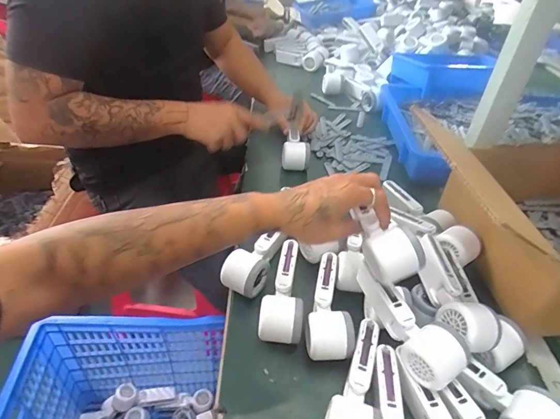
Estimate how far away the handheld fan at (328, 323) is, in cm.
52.9
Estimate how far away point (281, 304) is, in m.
0.520
